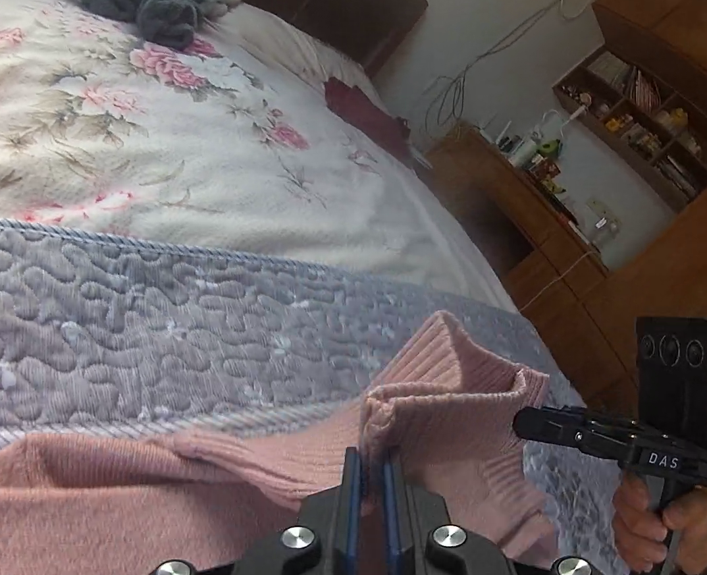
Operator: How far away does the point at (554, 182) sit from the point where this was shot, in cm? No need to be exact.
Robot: about 235 centimeters
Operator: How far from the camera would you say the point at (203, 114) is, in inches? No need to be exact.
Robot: about 21 inches
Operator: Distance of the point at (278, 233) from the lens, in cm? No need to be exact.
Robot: about 44 centimeters
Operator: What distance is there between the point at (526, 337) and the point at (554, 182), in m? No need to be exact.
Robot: about 2.02 meters
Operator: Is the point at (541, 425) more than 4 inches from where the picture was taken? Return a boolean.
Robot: true
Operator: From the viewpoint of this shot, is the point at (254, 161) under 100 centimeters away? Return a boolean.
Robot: true
